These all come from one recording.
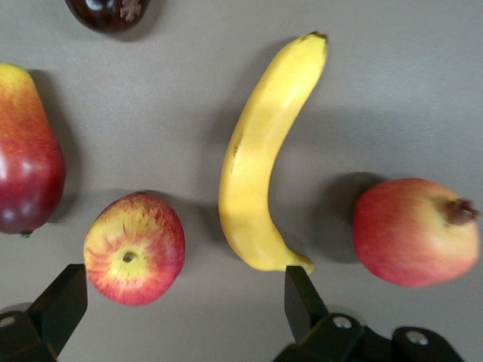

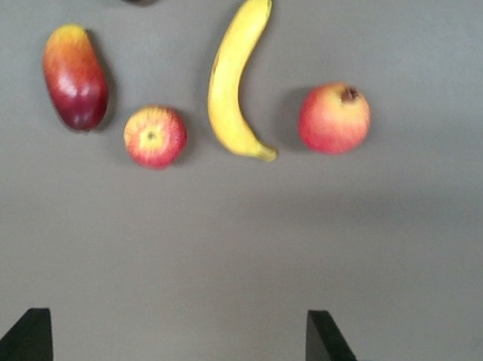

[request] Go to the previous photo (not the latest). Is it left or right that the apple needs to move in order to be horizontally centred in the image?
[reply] Right.
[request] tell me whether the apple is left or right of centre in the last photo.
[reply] Left.
